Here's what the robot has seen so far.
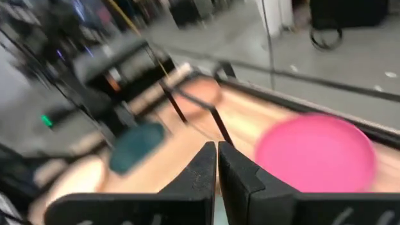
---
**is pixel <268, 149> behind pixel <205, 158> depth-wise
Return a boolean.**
True

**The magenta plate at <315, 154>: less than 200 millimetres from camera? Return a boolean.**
False

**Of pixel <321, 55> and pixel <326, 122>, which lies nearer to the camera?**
Pixel <326, 122>.

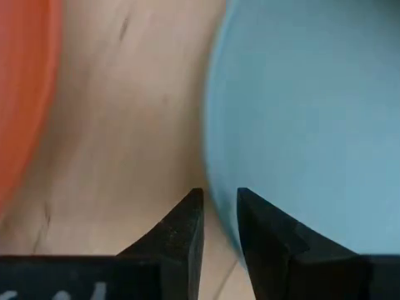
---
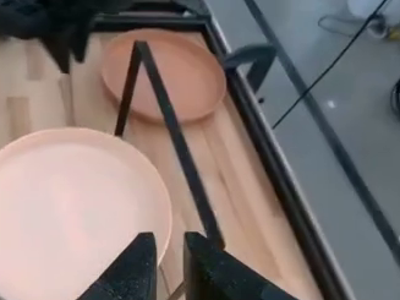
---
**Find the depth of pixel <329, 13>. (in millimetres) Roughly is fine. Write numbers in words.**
Two thousand seven hundred seventy-one millimetres.

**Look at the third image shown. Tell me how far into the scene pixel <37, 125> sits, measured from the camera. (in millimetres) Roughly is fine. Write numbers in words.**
Four hundred eighty-five millimetres.

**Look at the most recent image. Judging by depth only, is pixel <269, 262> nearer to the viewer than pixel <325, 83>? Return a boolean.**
True

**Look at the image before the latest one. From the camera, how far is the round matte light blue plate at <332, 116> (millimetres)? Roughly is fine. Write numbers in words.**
One hundred fifteen millimetres.

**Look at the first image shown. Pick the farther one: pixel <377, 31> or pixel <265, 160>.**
Pixel <377, 31>.

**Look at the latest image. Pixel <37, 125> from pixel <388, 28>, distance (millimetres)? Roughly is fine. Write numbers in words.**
Two thousand seven hundred eighty-nine millimetres.

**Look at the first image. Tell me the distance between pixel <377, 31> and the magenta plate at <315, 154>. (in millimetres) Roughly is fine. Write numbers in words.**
Two thousand three hundred three millimetres.

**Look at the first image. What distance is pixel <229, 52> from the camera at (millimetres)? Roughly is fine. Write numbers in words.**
Two thousand nine hundred seventy-six millimetres.

